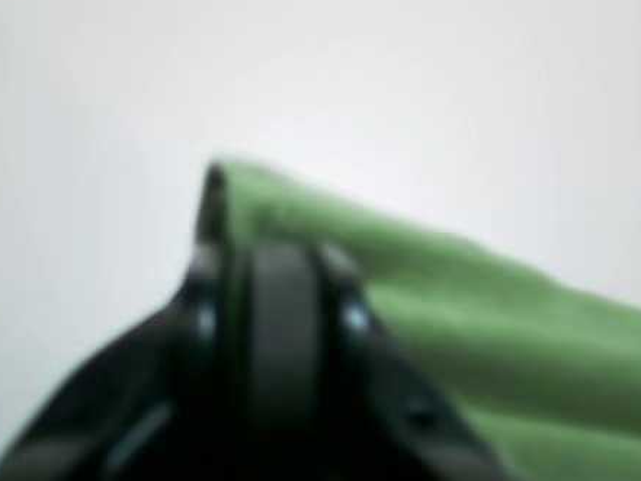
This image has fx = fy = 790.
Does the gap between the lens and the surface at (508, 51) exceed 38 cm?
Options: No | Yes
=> No
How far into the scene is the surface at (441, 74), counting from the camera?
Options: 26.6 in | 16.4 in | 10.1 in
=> 10.1 in
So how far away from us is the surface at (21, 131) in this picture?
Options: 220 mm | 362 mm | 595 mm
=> 220 mm
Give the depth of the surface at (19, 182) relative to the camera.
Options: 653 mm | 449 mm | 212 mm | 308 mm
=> 212 mm
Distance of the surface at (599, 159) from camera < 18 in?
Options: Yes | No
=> Yes
